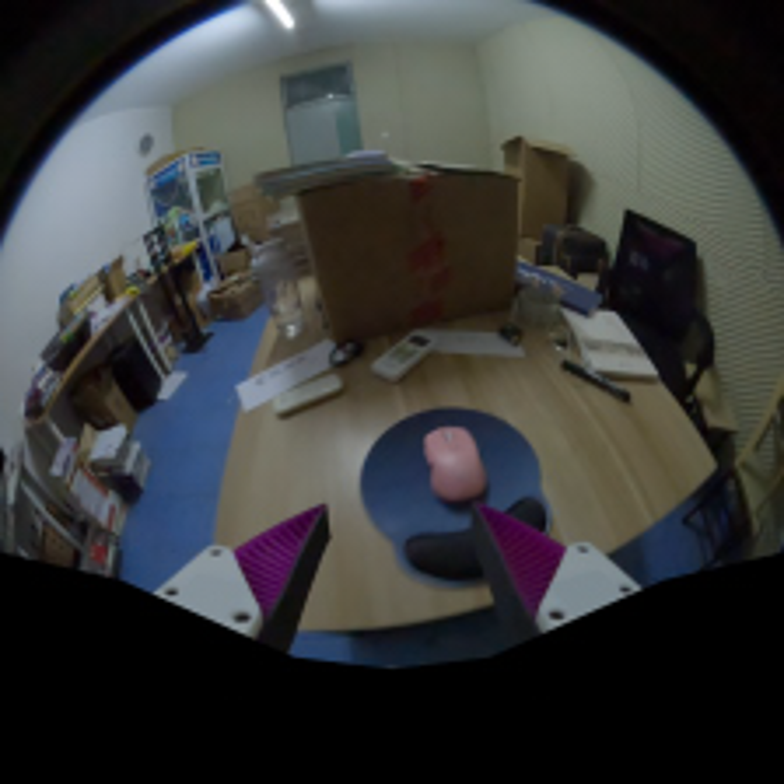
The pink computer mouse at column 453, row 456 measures 0.056 m across.
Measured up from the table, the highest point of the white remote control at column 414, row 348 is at 0.017 m.
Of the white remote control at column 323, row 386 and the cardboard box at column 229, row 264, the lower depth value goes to the white remote control.
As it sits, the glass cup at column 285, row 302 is 0.127 m tall.
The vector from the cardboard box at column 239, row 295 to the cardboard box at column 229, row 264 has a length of 0.678 m.
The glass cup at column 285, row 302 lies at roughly 0.612 m from the camera.
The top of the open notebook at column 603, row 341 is 0.017 m above the table.
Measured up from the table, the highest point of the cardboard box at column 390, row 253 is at 0.298 m.
